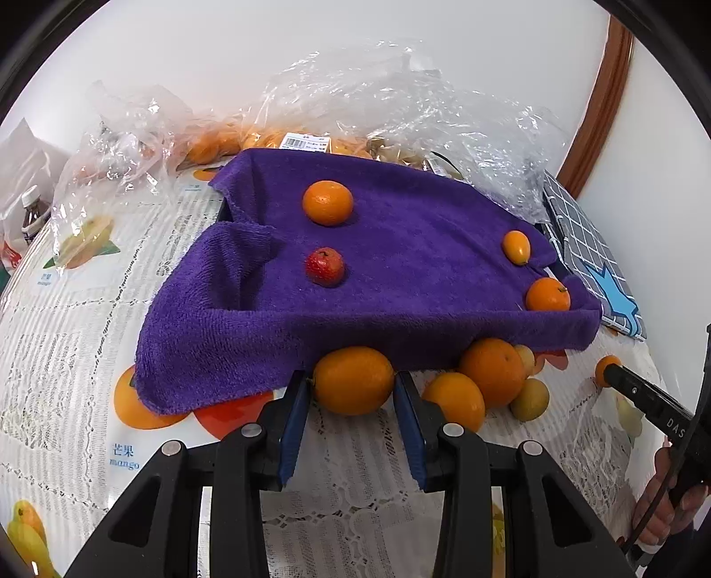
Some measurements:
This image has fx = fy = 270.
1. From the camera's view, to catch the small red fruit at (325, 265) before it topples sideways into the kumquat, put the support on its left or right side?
right
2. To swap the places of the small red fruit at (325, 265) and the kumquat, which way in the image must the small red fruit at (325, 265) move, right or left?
right
